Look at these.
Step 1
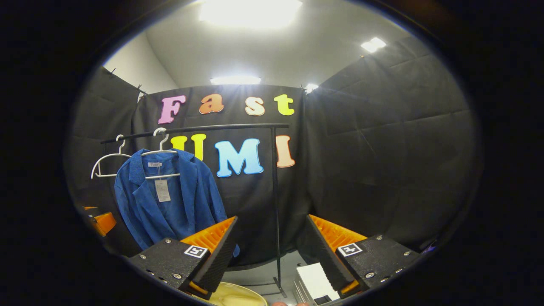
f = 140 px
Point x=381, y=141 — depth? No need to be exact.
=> 505mm
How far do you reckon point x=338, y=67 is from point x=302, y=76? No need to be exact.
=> 873mm
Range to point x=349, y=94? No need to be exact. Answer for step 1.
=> 701mm
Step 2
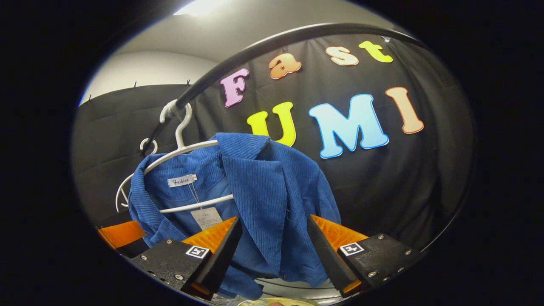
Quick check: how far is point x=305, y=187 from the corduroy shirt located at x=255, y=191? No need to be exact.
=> 84mm
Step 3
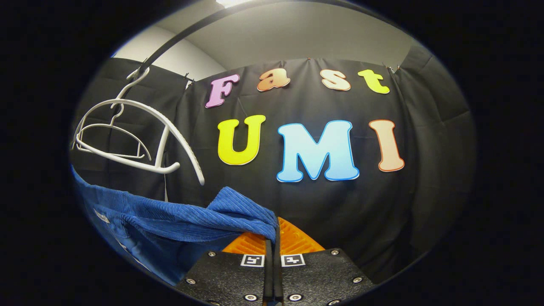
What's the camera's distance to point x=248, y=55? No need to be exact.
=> 1777mm
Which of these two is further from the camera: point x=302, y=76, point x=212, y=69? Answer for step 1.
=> point x=302, y=76
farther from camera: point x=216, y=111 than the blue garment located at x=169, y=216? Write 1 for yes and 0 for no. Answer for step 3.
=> 1
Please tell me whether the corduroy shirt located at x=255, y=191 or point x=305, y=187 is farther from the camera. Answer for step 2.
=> point x=305, y=187
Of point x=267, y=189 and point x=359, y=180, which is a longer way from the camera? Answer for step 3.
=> point x=267, y=189
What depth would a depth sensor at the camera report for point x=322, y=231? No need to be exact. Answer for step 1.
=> 108mm
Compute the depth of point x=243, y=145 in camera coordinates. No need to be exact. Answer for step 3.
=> 736mm
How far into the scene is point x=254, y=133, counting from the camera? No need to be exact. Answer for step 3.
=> 727mm
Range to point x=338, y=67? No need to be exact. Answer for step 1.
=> 2009mm
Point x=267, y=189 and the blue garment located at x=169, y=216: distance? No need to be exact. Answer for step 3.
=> 530mm
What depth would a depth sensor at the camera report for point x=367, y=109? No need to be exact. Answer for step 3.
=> 546mm
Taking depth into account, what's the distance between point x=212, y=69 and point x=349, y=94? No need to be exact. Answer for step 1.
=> 2687mm
